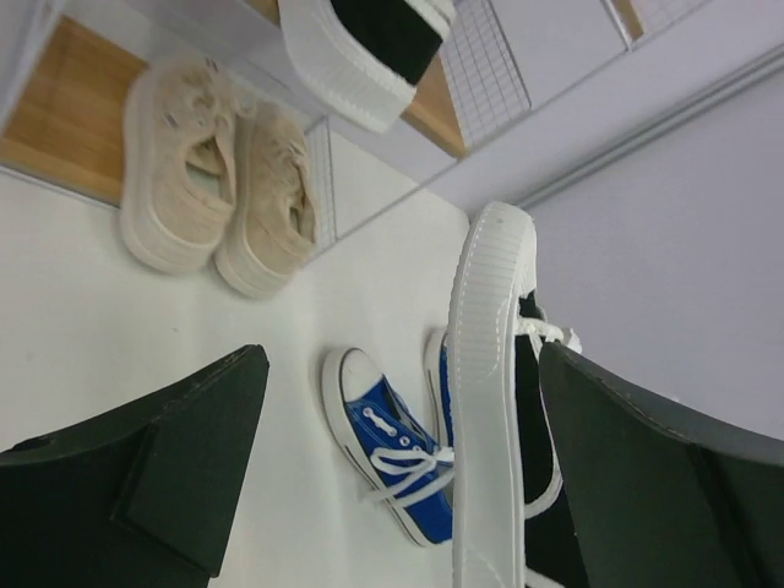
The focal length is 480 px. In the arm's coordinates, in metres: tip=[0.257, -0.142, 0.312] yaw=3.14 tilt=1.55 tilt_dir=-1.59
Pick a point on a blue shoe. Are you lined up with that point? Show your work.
Blue shoe: pixel (407, 468)
Where the gripper would land if lowered vertically: (49, 515)
Error right in the picture ≈ 0.290 m
Error up in the picture ≈ 0.092 m
Picture right, in the arm's axes = (cos(yaw), sin(yaw)) = (cos(3.14), sin(3.14)) = (-1.000, 0.002)
Picture up, in the arm's axes = (-sin(yaw), cos(yaw)) = (-0.002, -1.000)
Move = error right × picture right + error up × picture up = 0.290 × (-1.000, 0.002) + 0.092 × (-0.002, -1.000) = (-0.290, -0.091) m
New position = tip + move = (0.257, -0.142) + (-0.290, -0.091) = (-0.033, -0.233) m
Length of the move = √((-0.290)² + (-0.091)²) = 0.304 m
Lined up (within 0.02 m)? 0.304 ≥ 0.02, so no
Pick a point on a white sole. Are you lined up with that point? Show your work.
White sole: pixel (496, 270)
Where the gripper would land if lowered vertically: (49, 515)
Error right in the picture ≈ 0.064 m
Error up in the picture ≈ 0.075 m
Picture right, in the arm's axes = (cos(yaw), sin(yaw)) = (cos(3.14), sin(3.14)) = (-1.000, 0.002)
Picture up, in the arm's axes = (-sin(yaw), cos(yaw)) = (-0.002, -1.000)
Move = error right × picture right + error up × picture up = 0.064 × (-1.000, 0.002) + 0.075 × (-0.002, -1.000) = (-0.064, -0.075) m
New position = tip + move = (0.257, -0.142) + (-0.064, -0.075) = (0.193, -0.217) m
Length of the move = √((-0.064)² + (-0.075)²) = 0.099 m
Lined up (within 0.02 m)? 0.099 ≥ 0.02, so no
